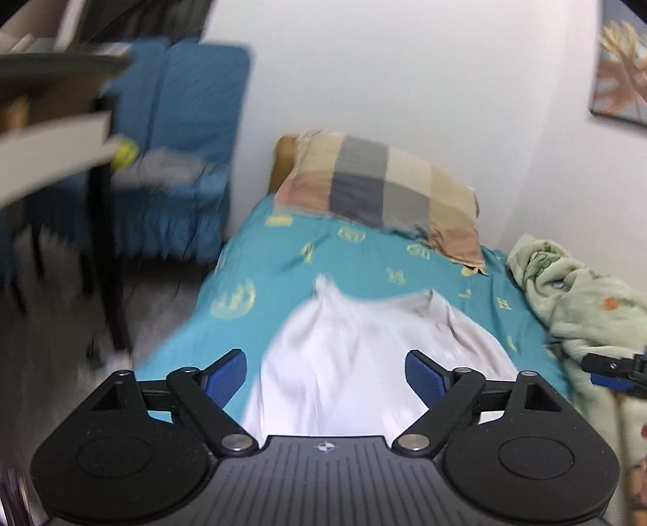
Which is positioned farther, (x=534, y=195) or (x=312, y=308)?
(x=534, y=195)

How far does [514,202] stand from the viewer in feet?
4.063

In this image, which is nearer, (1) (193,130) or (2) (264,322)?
(2) (264,322)

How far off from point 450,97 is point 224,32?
968 millimetres

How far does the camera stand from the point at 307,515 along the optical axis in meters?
0.040

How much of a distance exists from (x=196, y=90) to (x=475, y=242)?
1186 mm

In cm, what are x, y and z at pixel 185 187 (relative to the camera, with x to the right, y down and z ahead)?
(-39.9, -27.2, 76.3)

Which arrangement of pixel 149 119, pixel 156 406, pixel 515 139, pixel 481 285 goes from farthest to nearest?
1. pixel 515 139
2. pixel 149 119
3. pixel 481 285
4. pixel 156 406

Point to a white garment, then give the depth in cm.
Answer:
(343, 355), 35.6 cm

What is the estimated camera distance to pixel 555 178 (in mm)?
975

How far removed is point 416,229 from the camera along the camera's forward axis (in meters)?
0.913

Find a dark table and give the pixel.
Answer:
(60, 64)

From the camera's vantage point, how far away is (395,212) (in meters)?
0.913

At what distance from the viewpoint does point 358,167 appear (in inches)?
36.45

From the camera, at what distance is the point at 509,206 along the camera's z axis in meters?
1.248

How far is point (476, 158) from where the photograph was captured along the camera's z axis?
1132 millimetres

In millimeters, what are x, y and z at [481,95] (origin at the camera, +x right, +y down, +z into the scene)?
(661, -800, 984)

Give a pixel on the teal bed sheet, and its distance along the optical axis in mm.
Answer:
(363, 259), 686 mm

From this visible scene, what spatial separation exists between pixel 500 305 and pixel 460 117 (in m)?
0.828

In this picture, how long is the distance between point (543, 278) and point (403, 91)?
33.92 inches
